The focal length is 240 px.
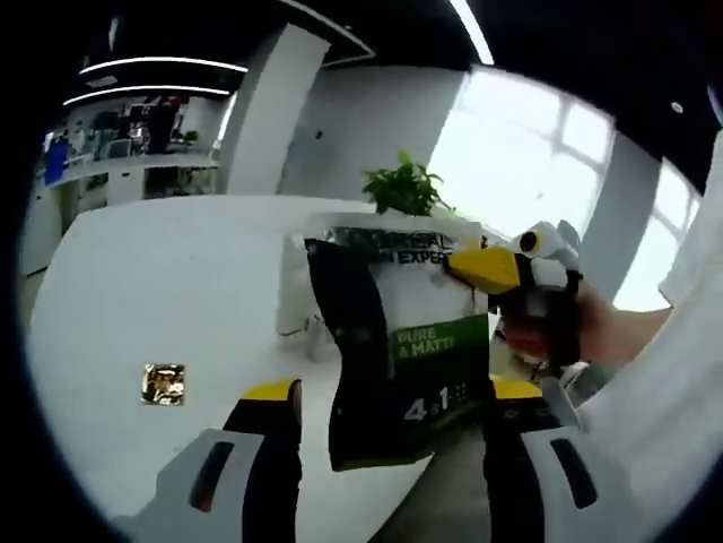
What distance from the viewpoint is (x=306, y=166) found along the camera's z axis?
115.55 inches

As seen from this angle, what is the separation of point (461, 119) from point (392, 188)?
176.4 centimetres

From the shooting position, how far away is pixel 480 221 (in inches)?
84.77

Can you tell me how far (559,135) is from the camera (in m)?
1.500

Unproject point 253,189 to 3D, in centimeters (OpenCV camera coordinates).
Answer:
(-156.8, -106.1, 238.8)

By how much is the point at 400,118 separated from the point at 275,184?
67.69 inches

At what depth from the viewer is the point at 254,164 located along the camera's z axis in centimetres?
220.4

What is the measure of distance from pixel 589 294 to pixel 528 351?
3.31 inches

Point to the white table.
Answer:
[170,283]

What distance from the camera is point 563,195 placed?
1.652 metres

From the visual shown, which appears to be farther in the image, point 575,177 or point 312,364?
point 575,177

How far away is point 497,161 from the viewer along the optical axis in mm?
1917

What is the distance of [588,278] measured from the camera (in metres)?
1.603

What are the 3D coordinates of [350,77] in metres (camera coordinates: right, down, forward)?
(-0.471, -2.714, 2.353)

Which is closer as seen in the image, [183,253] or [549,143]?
[183,253]

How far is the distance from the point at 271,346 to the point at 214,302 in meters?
0.142

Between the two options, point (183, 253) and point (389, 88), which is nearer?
point (183, 253)

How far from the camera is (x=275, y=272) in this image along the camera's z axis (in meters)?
0.496
